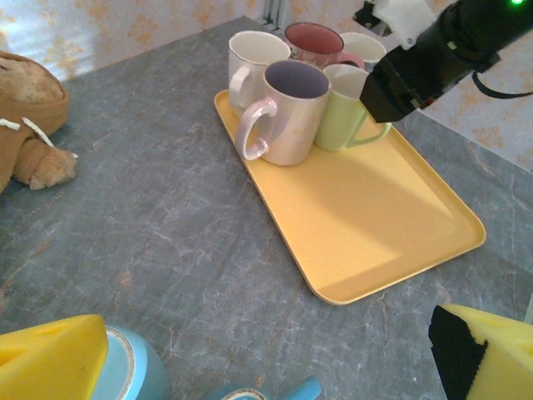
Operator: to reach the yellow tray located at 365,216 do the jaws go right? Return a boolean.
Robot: True
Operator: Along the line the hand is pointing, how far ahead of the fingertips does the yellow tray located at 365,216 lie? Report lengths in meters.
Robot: 0.314 m more.
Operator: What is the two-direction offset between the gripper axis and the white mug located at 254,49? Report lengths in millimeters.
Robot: Move the gripper 19 mm left and 63 mm up.
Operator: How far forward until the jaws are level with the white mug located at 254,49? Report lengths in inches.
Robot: 17.1 in forward.
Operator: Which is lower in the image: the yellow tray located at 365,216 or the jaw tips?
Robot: The jaw tips are lower in the image.
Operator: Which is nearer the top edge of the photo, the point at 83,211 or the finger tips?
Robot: The point at 83,211 is closer to the top edge than the finger tips.
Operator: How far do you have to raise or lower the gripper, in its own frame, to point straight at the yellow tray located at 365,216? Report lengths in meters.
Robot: You'd move 0.135 m down.
